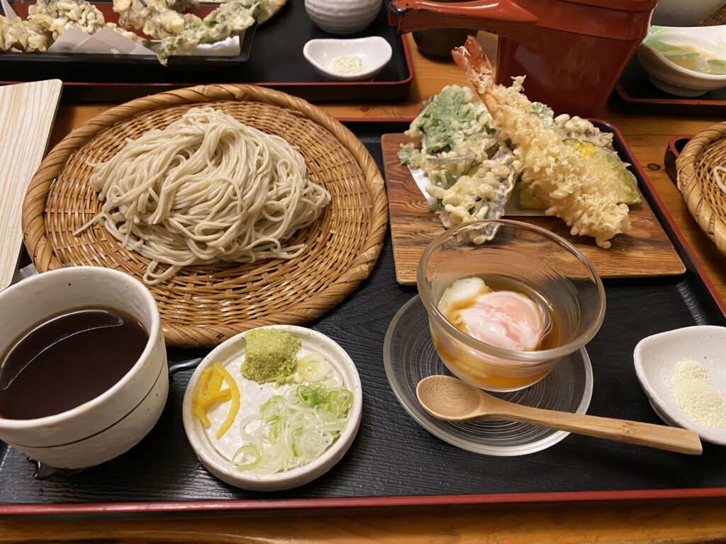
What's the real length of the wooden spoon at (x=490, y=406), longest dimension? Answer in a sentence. Lengthwise, the wooden spoon at (x=490, y=406) comes in at around 14.0 cm.
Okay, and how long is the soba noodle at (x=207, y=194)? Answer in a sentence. Lengthwise, the soba noodle at (x=207, y=194) comes in at around 14.0 cm.
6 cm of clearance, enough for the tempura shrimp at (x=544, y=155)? yes
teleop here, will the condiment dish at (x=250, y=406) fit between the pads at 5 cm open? no
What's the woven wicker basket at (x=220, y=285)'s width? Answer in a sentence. For the woven wicker basket at (x=220, y=285), the width is 22.2 cm.
